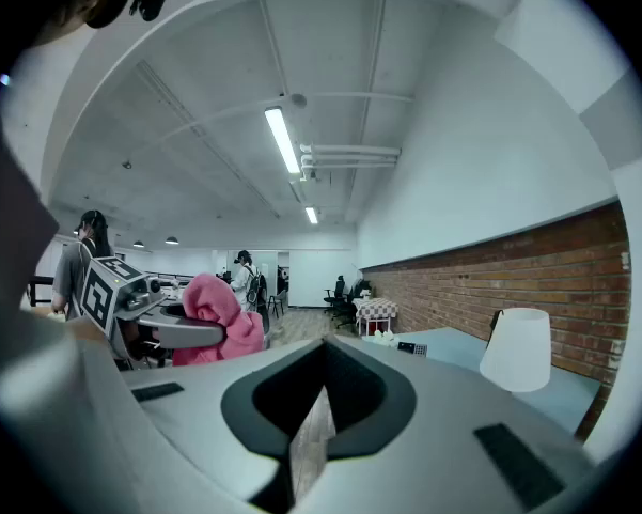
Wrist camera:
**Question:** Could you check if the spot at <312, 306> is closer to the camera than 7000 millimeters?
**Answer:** yes

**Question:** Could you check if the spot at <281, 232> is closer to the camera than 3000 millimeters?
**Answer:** no

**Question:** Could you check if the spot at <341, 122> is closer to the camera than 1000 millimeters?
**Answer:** no

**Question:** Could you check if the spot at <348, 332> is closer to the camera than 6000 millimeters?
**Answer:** yes

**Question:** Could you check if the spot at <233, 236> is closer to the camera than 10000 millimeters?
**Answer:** yes

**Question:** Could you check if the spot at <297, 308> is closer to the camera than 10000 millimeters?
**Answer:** yes

